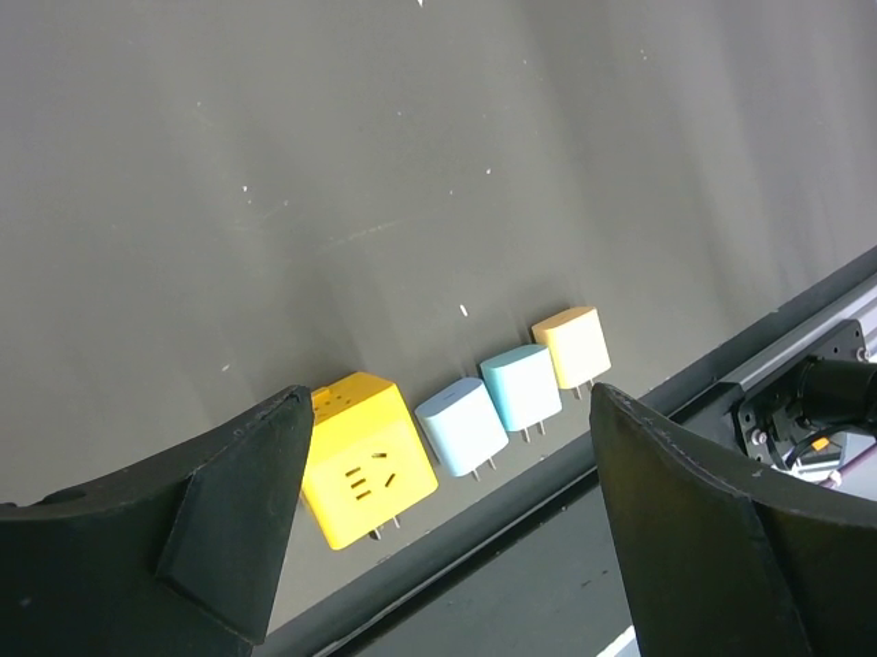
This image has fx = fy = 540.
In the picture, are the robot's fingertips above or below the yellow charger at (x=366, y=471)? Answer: Above
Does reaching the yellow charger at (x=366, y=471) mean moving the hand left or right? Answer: Left
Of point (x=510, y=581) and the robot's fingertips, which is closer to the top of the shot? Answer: The robot's fingertips
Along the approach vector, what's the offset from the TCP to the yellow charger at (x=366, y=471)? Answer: About 2.7 centimetres
